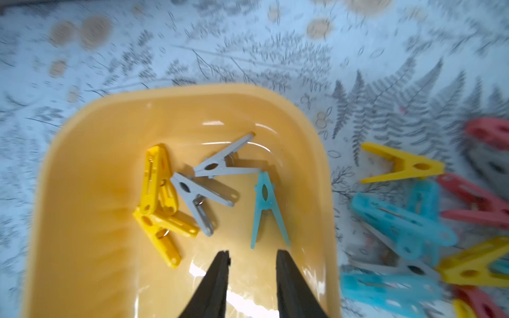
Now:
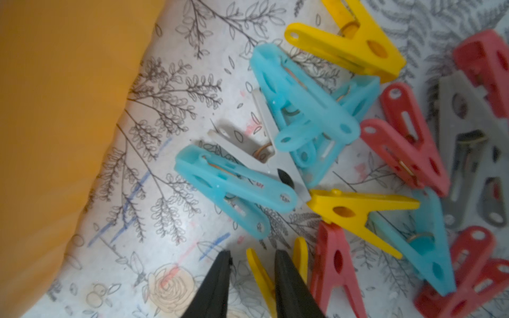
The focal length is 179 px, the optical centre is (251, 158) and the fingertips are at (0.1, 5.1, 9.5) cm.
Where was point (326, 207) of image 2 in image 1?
[456, 276]
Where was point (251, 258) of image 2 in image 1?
out of view
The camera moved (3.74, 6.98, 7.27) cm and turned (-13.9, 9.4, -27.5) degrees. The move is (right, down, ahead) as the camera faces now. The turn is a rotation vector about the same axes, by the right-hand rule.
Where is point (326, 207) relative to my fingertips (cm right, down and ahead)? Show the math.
Same point in image 1: (456, 276)
Lens distortion: small
Without the rotation = (456, 276) rotated by (13.9, -9.4, 27.5) degrees = (331, 265)
Parallax in y = 265 - 207 = 58 px
Pixels from centre = 265 - 158 = 107 px
Depth = (focal length * move down - pixels from centre * move ahead) / parallax = (179 * 6.98 - 107 * 7.27) / 58 = (1249.42 - 777.89) / 58 = 471.53 / 58 = 8.1 cm
Right of the camera = (x - centre x) * depth / focal length = (326 - 251) * 8.1 / 179 = 3.4 cm
Down from the camera = (y - centre y) * depth / focal length = (207 - 158) * 8.1 / 179 = 2.2 cm
From the fingertips = (right, down, depth) - fingertips = (3.4, 2.2, 8.1) - (0.1, 5.1, 9.5) = (3.3, -2.9, -1.4) cm
Between the fingers? no
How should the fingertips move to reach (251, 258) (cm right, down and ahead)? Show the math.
Same point in image 1: out of view, so can't triangulate
Depth by eye ≈ 9.6 cm
Right of the camera ≈ 0.0 cm
Down from the camera ≈ 5.0 cm
From the fingertips = (right, down, depth) - fingertips = (0.0, 5.0, 9.6) - (0.1, 5.1, 9.5) = (-0.1, -0.1, 0.1) cm
Between the fingers? yes
